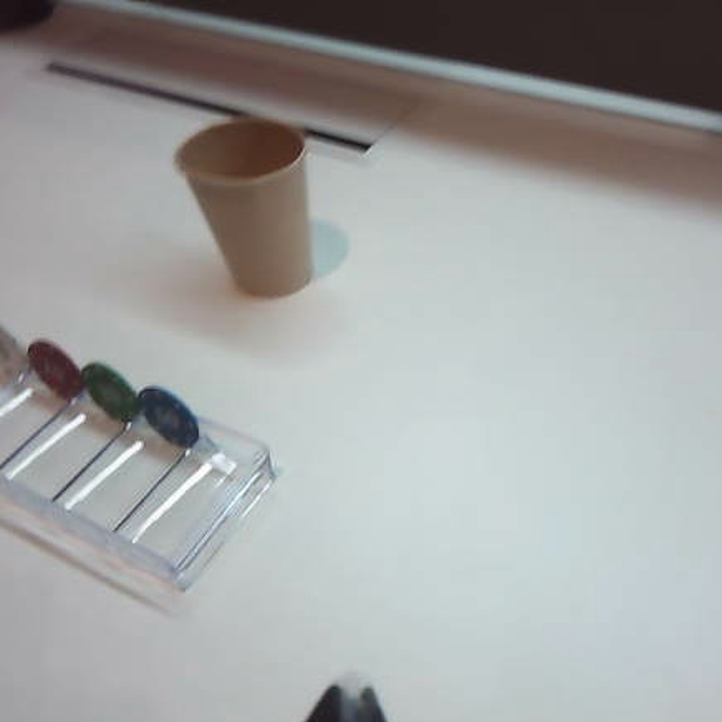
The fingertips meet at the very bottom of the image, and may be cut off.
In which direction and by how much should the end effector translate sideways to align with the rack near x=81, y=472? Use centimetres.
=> Close to 17.0 centimetres left.
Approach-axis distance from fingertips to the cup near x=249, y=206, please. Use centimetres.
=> Something like 35.4 centimetres.
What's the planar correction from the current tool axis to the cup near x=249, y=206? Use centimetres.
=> Go 9.5 centimetres left and 5.0 centimetres down.
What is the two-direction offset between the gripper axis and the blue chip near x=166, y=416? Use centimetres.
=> Shift 12.8 centimetres left and 13.2 centimetres down.
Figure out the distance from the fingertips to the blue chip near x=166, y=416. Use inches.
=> It measures 12.6 inches.
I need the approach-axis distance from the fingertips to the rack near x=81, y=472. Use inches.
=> Still 9.6 inches.
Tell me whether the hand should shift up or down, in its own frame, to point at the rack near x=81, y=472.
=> You'd move down.
